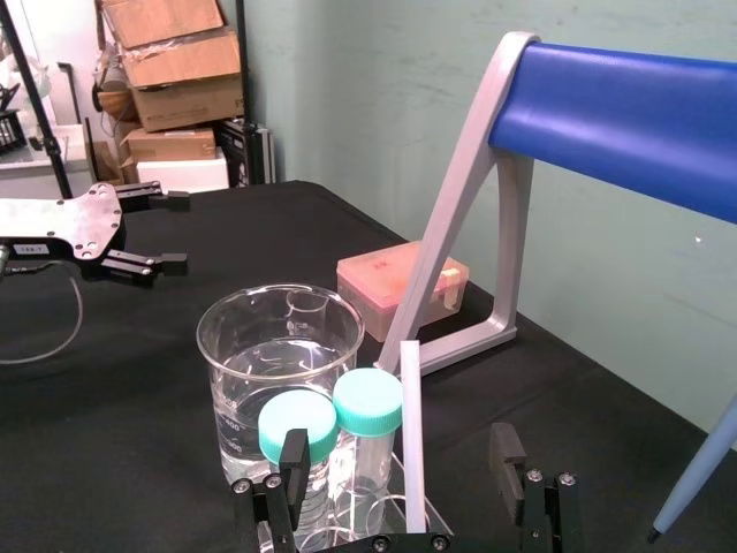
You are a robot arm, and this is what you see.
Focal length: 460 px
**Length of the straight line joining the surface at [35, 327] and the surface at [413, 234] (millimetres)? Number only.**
801

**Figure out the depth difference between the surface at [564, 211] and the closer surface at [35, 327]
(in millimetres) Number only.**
292

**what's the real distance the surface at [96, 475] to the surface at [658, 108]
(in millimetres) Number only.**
406

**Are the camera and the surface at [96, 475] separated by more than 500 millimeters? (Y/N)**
N

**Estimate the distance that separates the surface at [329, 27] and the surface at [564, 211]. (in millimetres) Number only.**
861

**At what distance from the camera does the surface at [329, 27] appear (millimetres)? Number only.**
1209

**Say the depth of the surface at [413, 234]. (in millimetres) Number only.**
1095

